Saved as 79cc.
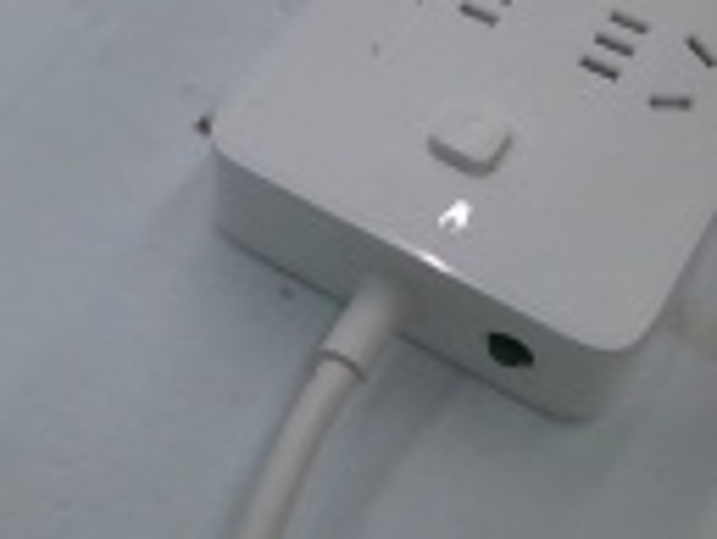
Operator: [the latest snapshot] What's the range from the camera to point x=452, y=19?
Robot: 24.0 centimeters
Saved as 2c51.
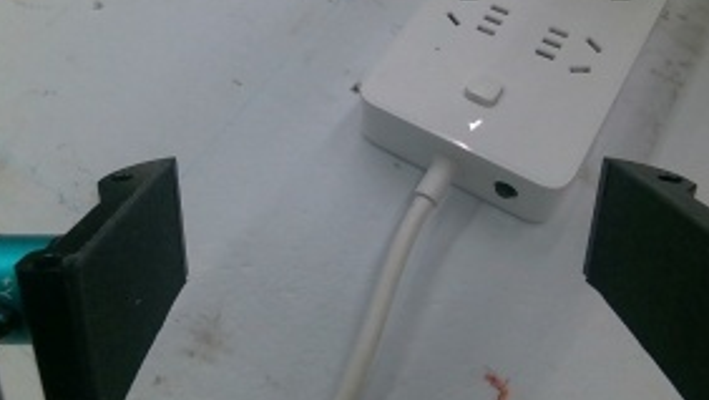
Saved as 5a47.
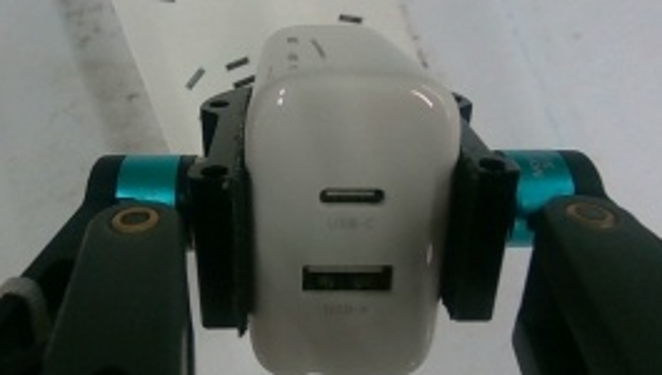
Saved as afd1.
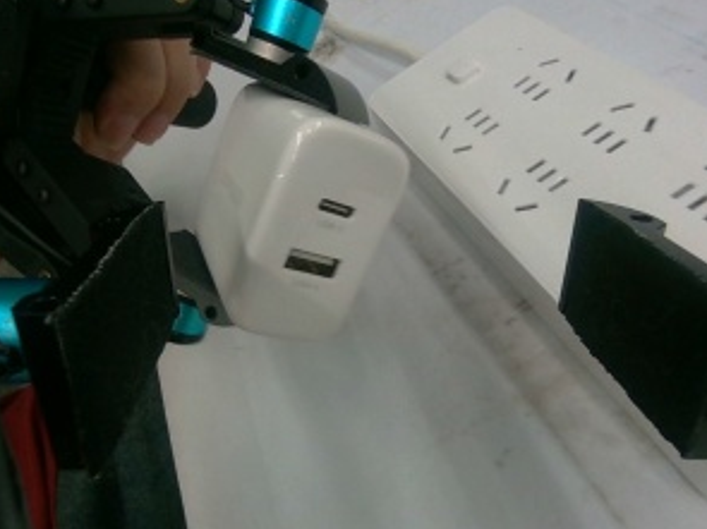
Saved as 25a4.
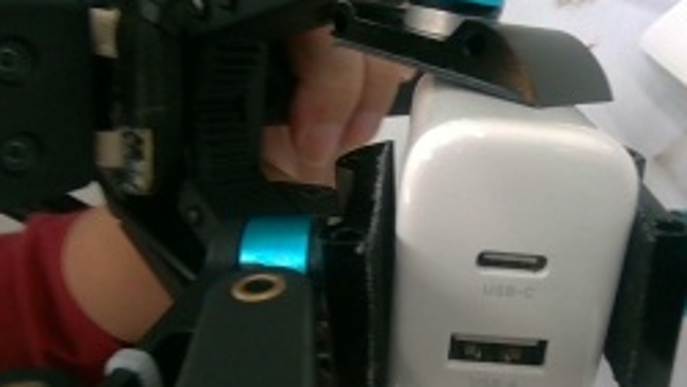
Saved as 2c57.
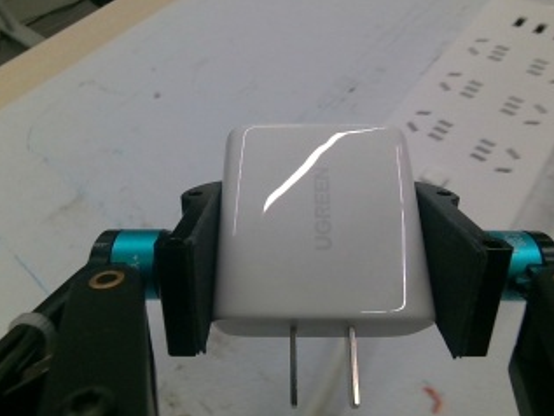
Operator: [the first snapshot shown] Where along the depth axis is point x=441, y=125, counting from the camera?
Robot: 22.4 centimeters
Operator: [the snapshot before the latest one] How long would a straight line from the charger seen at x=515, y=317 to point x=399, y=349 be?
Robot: 1.9 centimeters
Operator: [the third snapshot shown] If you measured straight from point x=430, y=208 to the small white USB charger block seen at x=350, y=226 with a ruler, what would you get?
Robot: 1.4 centimeters
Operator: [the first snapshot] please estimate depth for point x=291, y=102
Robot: 22.6 centimeters
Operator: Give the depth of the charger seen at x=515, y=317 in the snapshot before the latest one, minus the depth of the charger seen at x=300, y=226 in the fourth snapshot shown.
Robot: -2.5 centimeters
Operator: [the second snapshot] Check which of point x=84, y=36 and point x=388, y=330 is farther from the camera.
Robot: Point x=84, y=36
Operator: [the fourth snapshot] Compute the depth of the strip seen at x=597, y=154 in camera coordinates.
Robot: 19.2 centimeters
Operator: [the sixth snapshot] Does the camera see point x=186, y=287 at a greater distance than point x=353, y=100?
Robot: No
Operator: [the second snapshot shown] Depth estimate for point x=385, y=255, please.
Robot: 21.0 centimeters
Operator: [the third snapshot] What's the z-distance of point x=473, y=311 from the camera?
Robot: 9.7 centimeters
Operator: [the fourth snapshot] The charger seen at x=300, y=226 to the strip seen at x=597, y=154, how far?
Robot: 13.1 centimeters
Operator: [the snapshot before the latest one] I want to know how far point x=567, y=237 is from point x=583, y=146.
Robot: 1.4 centimeters
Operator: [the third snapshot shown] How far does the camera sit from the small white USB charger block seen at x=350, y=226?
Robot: 9.3 centimeters
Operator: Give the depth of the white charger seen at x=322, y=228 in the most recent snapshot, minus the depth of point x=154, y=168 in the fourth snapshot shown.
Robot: -25.5 centimeters
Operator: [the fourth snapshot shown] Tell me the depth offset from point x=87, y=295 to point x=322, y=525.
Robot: 11.4 centimeters
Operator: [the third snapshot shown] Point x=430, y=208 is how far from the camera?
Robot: 9.3 centimeters
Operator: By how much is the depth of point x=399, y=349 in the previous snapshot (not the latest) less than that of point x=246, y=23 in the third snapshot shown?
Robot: 7.5 centimeters
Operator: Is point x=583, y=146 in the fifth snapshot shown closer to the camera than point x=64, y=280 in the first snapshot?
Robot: Yes
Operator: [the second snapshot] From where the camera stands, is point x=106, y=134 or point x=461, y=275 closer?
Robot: Point x=461, y=275
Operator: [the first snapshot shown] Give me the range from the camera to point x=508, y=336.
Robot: 21.2 centimeters
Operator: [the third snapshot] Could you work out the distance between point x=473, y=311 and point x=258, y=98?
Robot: 5.2 centimeters
